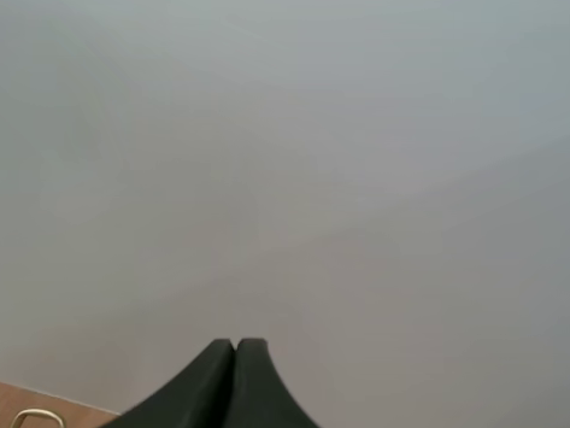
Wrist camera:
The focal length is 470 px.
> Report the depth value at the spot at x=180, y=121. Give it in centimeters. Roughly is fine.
around 40 centimeters
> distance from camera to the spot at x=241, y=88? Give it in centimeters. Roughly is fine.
around 38 centimeters
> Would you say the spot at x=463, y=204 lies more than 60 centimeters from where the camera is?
no
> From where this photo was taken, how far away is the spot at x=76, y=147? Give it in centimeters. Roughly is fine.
around 43 centimeters
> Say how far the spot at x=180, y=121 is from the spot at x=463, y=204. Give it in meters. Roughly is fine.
around 0.25 meters
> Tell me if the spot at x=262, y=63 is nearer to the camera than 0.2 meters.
no
